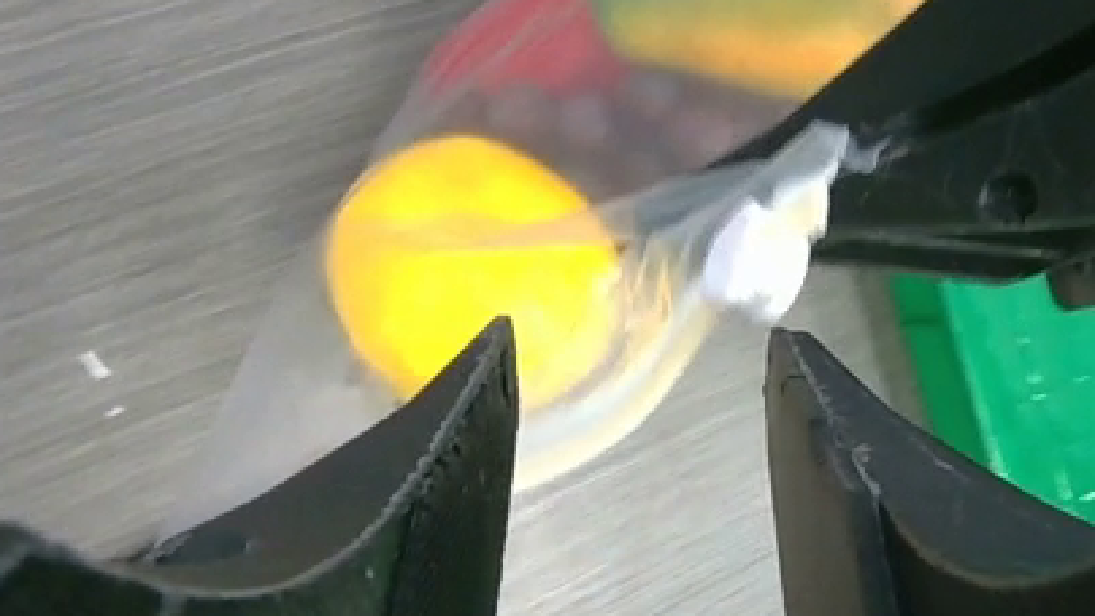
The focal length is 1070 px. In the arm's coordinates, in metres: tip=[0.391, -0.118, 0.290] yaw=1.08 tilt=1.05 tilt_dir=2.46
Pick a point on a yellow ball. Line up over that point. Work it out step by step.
Yellow ball: pixel (423, 263)
Spot straight below the gripper: (430, 352)
Error right in the picture ≈ -0.019 m
Error up in the picture ≈ 0.021 m
Picture right, in the arm's axes = (cos(yaw), sin(yaw)) = (cos(1.08), sin(1.08)) = (0.471, 0.882)
Picture up, in the arm's axes = (-sin(yaw), cos(yaw)) = (-0.882, 0.471)
Move = error right × picture right + error up × picture up = -0.019 × (0.471, 0.882) + 0.021 × (-0.882, 0.471) = (-0.027, -0.007) m
New position = tip + move = (0.391, -0.118) + (-0.027, -0.007) = (0.364, -0.125) m
Length of the move = √((-0.027)² + (-0.007)²) = 0.028 m
Lined up before the move (within 0.02 m)? 0.028 ≥ 0.02, so no
